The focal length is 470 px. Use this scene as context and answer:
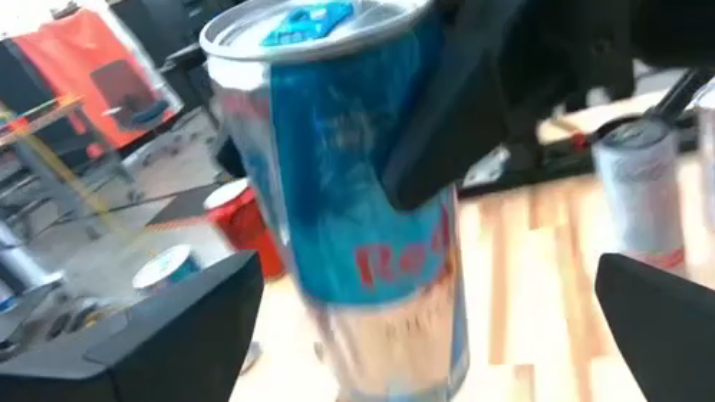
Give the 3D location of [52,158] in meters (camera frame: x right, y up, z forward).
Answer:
(-2.579, 0.363, 4.088)

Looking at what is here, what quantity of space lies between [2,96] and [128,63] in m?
1.144

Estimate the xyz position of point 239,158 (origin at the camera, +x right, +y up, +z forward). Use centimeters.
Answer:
(-2.8, 1.0, 11.4)

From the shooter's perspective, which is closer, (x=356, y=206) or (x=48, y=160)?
(x=356, y=206)

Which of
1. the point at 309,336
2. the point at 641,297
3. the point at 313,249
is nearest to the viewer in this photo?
the point at 641,297

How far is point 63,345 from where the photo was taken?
2.57 inches

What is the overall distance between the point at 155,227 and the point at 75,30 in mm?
2482

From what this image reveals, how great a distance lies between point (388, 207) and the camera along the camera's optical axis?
4.08 inches

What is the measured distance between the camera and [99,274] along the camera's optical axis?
329.7 centimetres

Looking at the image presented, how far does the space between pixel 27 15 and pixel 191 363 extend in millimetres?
6015

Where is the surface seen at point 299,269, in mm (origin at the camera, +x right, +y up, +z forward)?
(-14, -17, 118)

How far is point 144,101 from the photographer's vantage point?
5.100 m

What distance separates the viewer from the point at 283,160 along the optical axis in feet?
0.318

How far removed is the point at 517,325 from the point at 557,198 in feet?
0.671

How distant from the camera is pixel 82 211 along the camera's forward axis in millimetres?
4344

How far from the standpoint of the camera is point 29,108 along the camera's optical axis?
4.293 m

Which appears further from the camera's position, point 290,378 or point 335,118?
point 290,378

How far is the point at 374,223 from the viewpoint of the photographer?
0.105 metres

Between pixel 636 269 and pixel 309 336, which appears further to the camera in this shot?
pixel 309 336

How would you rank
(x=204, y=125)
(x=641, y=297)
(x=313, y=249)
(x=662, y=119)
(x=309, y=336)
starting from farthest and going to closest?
(x=204, y=125), (x=309, y=336), (x=662, y=119), (x=313, y=249), (x=641, y=297)

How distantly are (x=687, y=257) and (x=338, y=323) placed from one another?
16.88 inches

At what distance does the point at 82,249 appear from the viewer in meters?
3.837

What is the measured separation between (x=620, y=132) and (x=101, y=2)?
5762 millimetres
